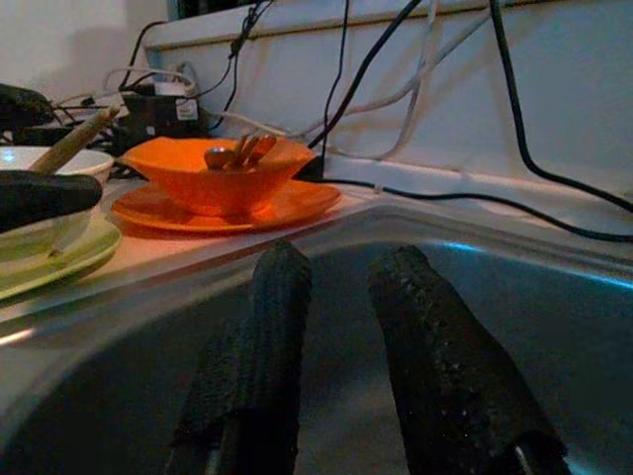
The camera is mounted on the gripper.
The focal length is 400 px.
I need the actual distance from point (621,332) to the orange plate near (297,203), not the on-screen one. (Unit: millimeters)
278 millimeters
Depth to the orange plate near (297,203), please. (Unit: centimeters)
39.3 centimeters
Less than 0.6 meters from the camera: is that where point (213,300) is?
Yes
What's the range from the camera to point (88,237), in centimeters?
28.9 centimeters
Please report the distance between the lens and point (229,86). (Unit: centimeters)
65.5 centimeters
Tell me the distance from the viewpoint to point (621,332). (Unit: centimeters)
28.0 centimeters
